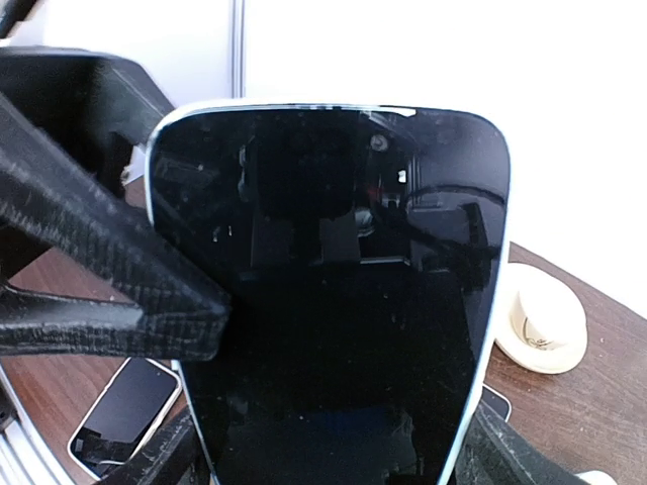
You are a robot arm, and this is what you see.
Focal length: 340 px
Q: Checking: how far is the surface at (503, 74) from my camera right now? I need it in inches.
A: 18.8 in
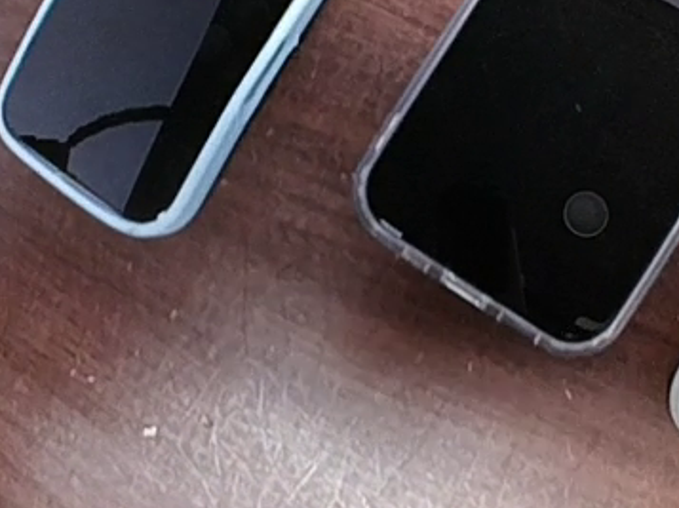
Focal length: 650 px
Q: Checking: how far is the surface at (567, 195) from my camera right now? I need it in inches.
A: 5.7 in
